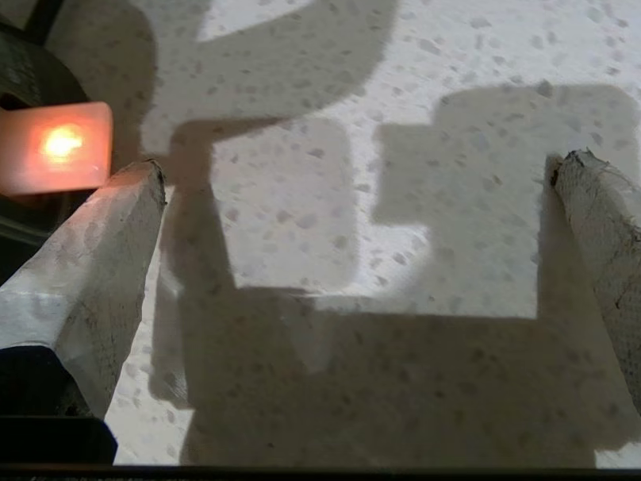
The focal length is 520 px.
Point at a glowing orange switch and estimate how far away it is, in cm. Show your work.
Location: (51, 146)
Edge pixels: (47, 107), (52, 192)
Size in pixels = √((52 − 47)² + (192 − 107)²) = 85 px
Actual size ≈ 1.8 cm
Distance from the camera = focal length × actual size / size in pixels = 520 × 1.8 / 85 = 11.0 cm
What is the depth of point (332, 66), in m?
0.149
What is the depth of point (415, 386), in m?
0.125
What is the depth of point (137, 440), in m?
0.132
